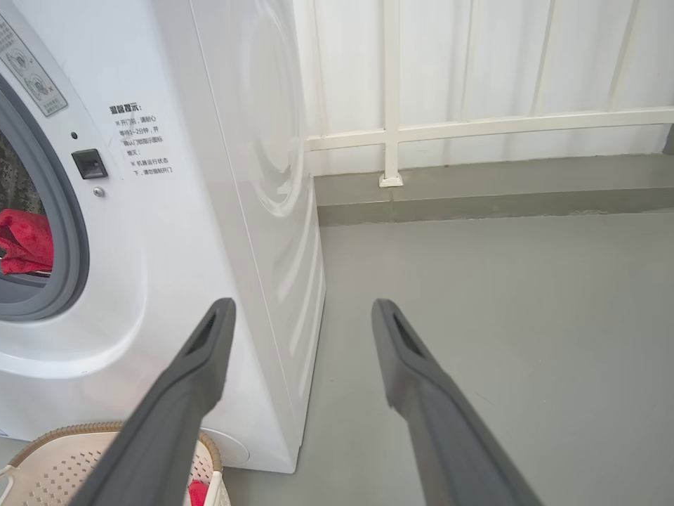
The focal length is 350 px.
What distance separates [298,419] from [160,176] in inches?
15.84

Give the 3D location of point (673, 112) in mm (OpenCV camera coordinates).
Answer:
(885, -372, 983)

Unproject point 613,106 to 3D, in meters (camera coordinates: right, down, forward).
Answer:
(0.745, -0.397, 1.009)

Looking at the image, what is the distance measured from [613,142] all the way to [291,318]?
3.938 ft

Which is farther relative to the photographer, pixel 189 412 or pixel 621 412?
pixel 621 412

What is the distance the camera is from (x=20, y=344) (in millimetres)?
385

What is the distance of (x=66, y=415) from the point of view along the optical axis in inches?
17.19

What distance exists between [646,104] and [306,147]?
1021mm

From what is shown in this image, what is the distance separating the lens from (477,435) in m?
0.07

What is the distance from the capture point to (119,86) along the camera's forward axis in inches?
7.63

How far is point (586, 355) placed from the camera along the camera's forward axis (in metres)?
0.63

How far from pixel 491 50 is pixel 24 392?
123.8cm

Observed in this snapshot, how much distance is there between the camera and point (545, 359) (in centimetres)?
63.2

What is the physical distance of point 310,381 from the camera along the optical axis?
592mm

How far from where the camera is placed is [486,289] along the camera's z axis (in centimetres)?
78.9

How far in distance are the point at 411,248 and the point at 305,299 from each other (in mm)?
462

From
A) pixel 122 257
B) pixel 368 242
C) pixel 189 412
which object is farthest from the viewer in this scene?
pixel 368 242

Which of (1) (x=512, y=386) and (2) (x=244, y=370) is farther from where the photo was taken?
(1) (x=512, y=386)

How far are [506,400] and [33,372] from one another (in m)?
0.68

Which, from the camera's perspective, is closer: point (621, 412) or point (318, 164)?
point (621, 412)

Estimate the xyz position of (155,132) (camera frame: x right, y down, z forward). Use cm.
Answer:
(-11.6, -7.8, 20.9)

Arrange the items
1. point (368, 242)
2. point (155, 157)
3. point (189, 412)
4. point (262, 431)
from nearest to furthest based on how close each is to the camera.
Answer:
point (189, 412) → point (155, 157) → point (262, 431) → point (368, 242)

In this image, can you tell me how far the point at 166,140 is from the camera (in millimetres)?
211
